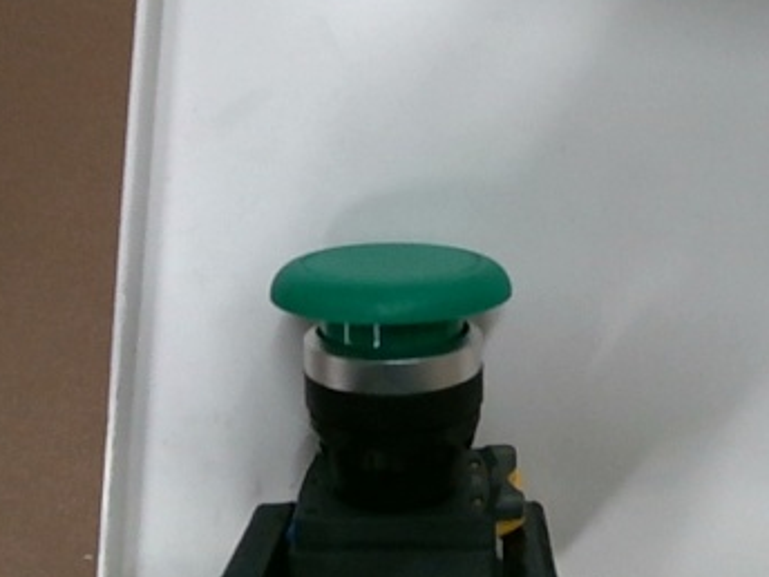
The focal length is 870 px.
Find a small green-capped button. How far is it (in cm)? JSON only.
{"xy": [387, 298], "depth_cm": 12.6}
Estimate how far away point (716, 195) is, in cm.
16.4
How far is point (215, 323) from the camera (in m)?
0.17
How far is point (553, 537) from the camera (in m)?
0.17
